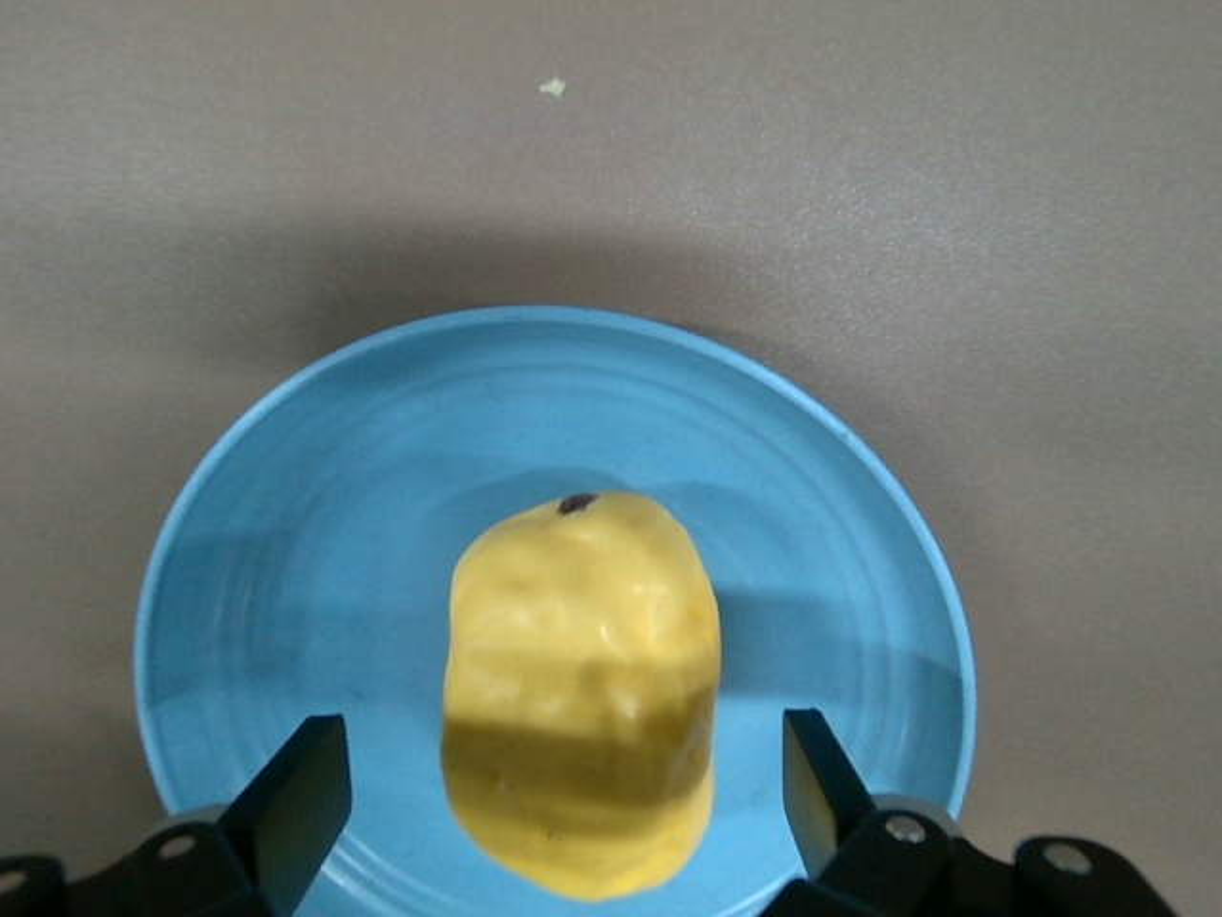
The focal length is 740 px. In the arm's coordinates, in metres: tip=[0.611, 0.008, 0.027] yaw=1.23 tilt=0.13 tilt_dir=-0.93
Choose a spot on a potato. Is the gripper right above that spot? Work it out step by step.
Potato: pixel (583, 669)
Going straight down, the gripper lands at: (566, 730)
Error right in the picture ≈ 0.006 m
Error up in the picture ≈ 0.027 m
Picture right, in the arm's axes = (cos(yaw), sin(yaw)) = (cos(1.23), sin(1.23)) = (0.334, 0.942)
Picture up, in the arm's axes = (-sin(yaw), cos(yaw)) = (-0.942, 0.334)
Move = error right × picture right + error up × picture up = 0.006 × (0.334, 0.942) + 0.027 × (-0.942, 0.334) = (-0.023, 0.015) m
Target = tip + move = (0.611, 0.008) + (-0.023, 0.015) = (0.588, 0.023) m
Length of the move = √((-0.023)² + 0.015²) = 0.027 m
Lined up (within 0.02 m)? 0.027 ≥ 0.02, so no
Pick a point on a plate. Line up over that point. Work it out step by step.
Plate: pixel (266, 575)
Going straight down, the gripper lands at: (566, 730)
Error right in the picture ≈ -0.075 m
Error up in the picture ≈ 0.027 m
Picture right, in the arm's axes = (cos(yaw), sin(yaw)) = (cos(1.23), sin(1.23)) = (0.334, 0.942)
Picture up, in the arm's axes = (-sin(yaw), cos(yaw)) = (-0.942, 0.334)
Move = error right × picture right + error up × picture up = -0.075 × (0.334, 0.942) + 0.027 × (-0.942, 0.334) = (-0.050, -0.062) m
Target = tip + move = (0.611, 0.008) + (-0.050, -0.062) = (0.561, -0.054) m
Length of the move = √((-0.050)² + (-0.062)²) = 0.080 m
Lined up to begin with (within 0.02 m)? 0.080 ≥ 0.02, so no
